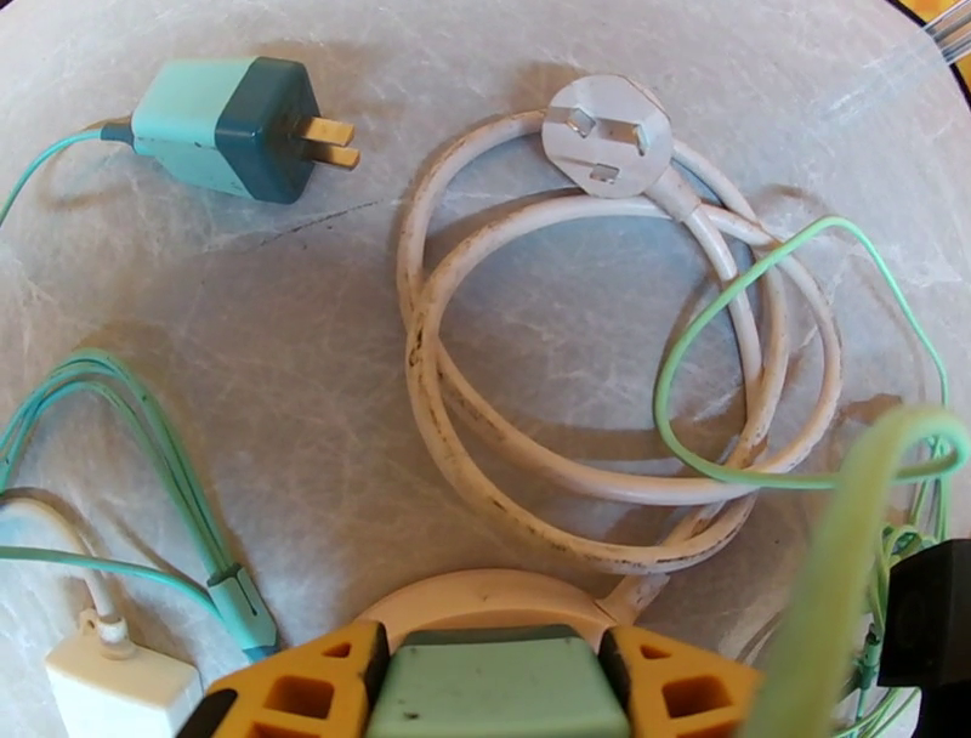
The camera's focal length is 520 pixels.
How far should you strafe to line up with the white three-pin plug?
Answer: 0.034m right
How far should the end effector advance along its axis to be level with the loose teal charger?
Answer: 0.050m
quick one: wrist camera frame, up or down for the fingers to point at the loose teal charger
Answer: Up
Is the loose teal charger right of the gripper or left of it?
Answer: Left
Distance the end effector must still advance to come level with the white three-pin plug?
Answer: 0.099m
